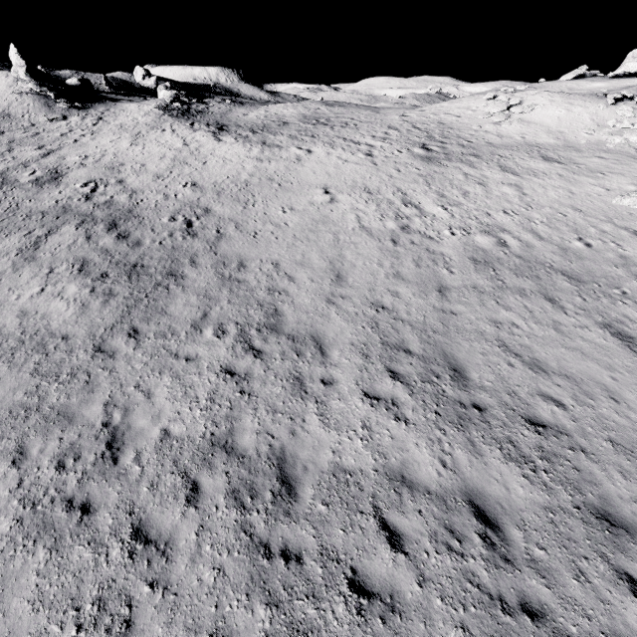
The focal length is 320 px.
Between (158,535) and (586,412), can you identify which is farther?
(586,412)

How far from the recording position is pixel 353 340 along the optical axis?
33.8 ft

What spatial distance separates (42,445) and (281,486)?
565 cm

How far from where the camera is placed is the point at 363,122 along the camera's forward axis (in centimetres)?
3148

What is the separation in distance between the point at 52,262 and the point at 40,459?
9248 millimetres

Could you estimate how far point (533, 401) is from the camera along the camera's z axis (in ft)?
28.3

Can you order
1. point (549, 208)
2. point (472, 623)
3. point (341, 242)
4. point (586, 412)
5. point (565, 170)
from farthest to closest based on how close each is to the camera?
1. point (565, 170)
2. point (549, 208)
3. point (341, 242)
4. point (586, 412)
5. point (472, 623)

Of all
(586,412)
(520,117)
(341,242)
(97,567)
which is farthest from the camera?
(520,117)

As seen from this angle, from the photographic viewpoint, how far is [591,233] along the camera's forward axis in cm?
1546

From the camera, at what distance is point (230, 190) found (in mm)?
19000

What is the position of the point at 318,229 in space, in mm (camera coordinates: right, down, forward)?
(25, -4464, 15961)

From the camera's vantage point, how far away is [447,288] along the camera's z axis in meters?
12.8

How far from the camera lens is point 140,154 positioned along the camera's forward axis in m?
23.5

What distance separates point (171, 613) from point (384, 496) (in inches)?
165

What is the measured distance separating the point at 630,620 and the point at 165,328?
1221 cm

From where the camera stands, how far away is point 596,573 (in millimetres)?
5672

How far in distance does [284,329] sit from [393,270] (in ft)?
19.1

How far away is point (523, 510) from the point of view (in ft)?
21.4

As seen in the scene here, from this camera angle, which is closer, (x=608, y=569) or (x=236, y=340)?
(x=608, y=569)

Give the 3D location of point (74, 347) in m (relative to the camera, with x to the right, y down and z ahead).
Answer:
(-7.39, 0.89, 9.63)

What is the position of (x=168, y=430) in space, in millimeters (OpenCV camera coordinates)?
(-3641, 2722, 7742)

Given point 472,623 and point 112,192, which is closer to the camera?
point 472,623

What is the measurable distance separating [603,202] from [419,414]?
18.5 m
